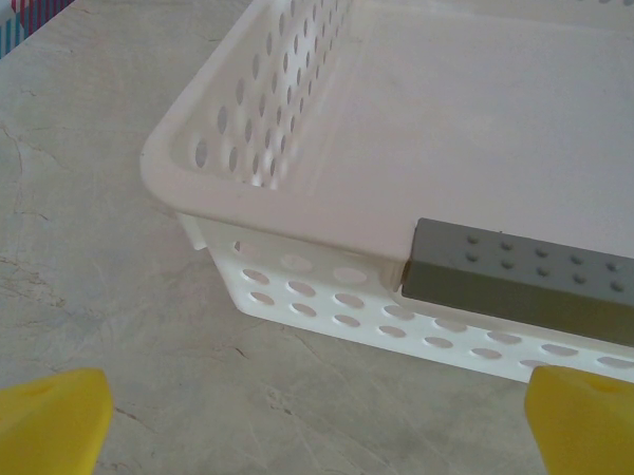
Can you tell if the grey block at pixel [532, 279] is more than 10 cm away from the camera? no
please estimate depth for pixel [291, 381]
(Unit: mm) Somewhere near 146 mm.
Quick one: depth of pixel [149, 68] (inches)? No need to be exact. Maybe 11 in.
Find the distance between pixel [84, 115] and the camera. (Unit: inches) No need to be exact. It's 9 in away.
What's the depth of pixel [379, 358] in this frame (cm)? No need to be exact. Roughly 15 cm.
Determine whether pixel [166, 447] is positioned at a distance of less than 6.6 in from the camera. yes
